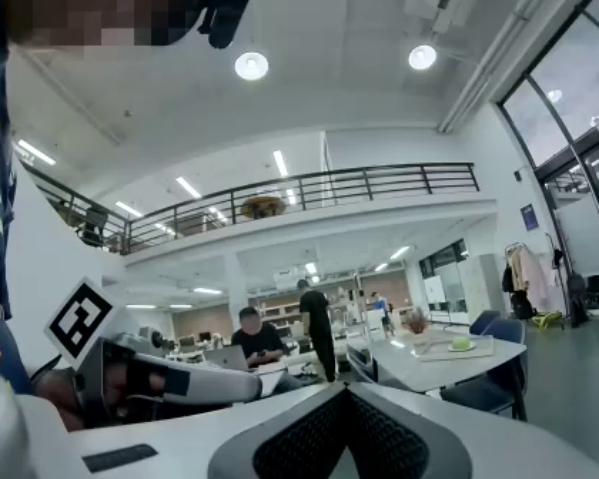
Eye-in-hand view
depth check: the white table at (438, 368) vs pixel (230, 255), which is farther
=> pixel (230, 255)
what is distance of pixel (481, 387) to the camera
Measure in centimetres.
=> 79
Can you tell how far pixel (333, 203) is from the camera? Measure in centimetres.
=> 420
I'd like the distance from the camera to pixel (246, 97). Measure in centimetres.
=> 427
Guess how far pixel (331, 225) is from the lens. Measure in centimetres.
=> 367
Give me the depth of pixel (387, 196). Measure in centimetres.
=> 401
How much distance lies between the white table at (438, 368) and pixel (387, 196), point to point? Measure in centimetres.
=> 375
